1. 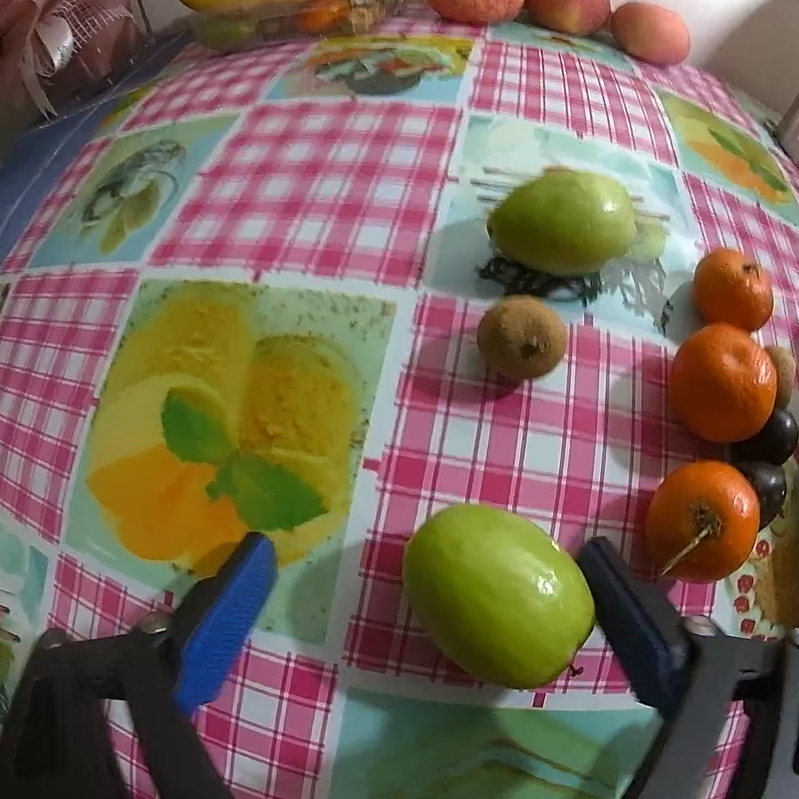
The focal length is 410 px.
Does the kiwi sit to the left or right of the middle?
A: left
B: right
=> B
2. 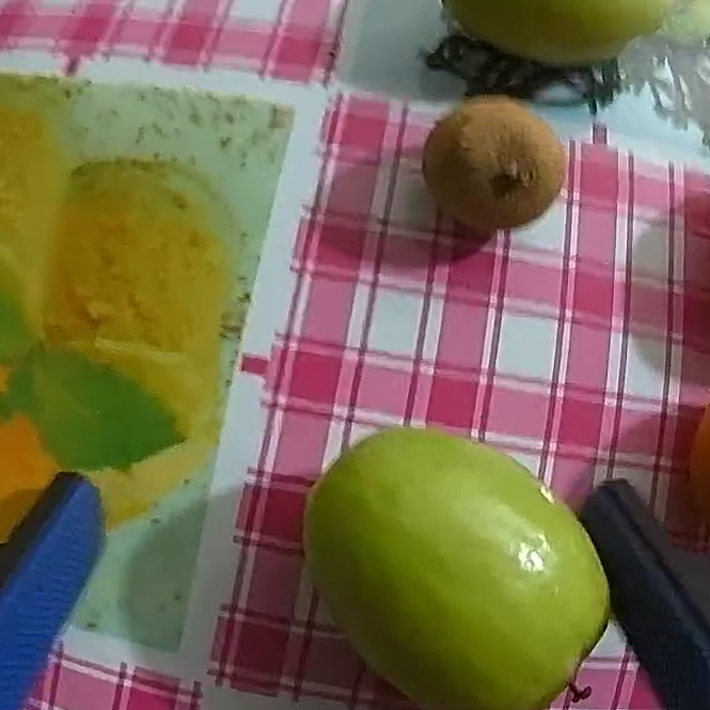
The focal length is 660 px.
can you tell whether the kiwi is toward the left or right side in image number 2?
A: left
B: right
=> B
